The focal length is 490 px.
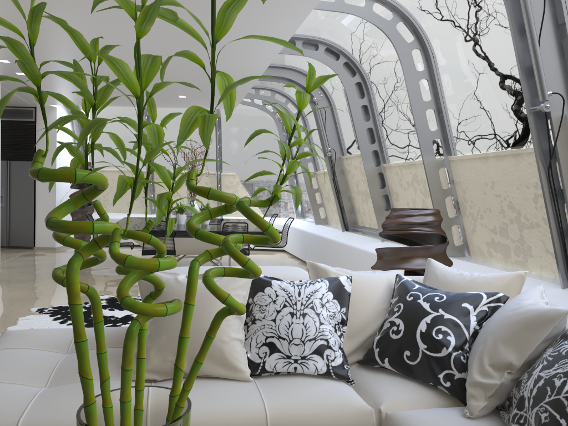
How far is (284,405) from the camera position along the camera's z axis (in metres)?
2.02

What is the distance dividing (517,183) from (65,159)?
9.18m

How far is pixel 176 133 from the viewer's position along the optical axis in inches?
430

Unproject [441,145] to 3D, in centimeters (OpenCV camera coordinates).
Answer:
(157, -67, 489)

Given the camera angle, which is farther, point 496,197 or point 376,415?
point 496,197

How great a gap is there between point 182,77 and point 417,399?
5.85 m

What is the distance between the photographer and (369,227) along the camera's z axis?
743 centimetres

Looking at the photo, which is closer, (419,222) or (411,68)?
(419,222)

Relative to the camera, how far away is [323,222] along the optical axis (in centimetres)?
947

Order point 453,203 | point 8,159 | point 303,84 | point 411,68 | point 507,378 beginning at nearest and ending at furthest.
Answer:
1. point 507,378
2. point 411,68
3. point 453,203
4. point 303,84
5. point 8,159

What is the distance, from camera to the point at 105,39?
5238mm

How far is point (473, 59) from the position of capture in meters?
4.19

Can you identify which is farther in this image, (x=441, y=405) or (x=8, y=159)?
(x=8, y=159)

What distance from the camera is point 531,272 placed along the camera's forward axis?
411 cm

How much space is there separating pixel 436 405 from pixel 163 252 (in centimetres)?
161

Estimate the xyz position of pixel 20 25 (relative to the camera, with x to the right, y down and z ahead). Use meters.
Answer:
(-2.60, -1.85, 4.85)

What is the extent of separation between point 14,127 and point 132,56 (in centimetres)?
551

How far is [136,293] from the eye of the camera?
20.4 ft

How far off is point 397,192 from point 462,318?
158 inches

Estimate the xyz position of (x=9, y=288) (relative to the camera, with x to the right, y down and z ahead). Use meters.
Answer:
(-3.50, 0.97, 6.28)

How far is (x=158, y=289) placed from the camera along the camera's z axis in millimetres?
990

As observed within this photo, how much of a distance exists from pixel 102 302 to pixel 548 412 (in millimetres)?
5017

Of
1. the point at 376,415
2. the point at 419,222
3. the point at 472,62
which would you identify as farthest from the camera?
the point at 472,62
